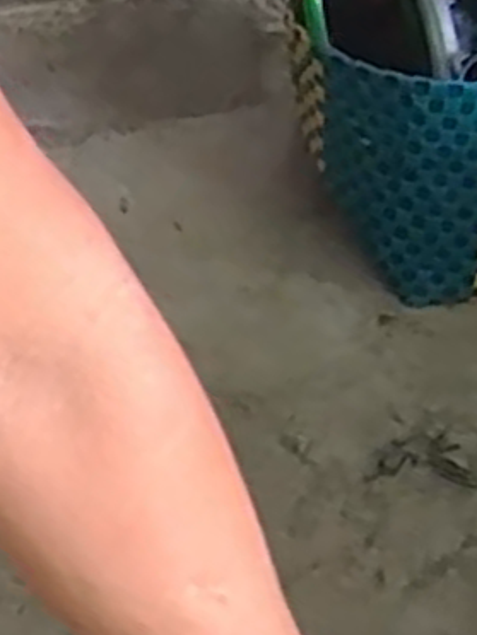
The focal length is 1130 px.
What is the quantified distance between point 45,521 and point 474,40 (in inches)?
35.74

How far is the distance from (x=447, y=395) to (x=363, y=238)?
216 millimetres

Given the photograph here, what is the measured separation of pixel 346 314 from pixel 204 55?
50.8 centimetres

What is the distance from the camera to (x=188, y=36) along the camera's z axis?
1.615m

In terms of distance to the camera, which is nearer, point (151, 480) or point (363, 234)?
point (151, 480)

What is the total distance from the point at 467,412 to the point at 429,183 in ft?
0.802

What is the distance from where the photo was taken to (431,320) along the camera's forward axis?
1287mm

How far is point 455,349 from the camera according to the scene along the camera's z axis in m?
1.265

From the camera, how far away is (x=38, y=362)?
0.967 ft

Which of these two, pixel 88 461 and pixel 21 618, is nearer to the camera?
pixel 88 461

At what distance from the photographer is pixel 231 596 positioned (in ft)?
1.112

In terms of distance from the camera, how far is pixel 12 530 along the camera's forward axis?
31.9 centimetres

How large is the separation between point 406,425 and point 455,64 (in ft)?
1.237

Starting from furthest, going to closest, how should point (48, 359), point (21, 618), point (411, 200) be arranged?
point (411, 200)
point (21, 618)
point (48, 359)

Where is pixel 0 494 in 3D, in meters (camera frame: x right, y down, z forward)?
(-0.065, 0.048, 0.310)

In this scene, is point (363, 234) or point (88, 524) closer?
point (88, 524)

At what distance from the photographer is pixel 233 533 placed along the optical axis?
338 mm

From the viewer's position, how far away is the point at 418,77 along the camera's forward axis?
1.118 meters

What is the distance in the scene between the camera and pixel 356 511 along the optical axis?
1146 mm

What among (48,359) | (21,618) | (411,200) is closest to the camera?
(48,359)

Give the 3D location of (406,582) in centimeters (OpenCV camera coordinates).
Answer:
(15.7, 24.9, 109.4)

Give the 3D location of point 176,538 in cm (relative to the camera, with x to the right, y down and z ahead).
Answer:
(-1.8, 6.3, 32.6)

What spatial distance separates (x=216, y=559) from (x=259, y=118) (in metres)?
1.252
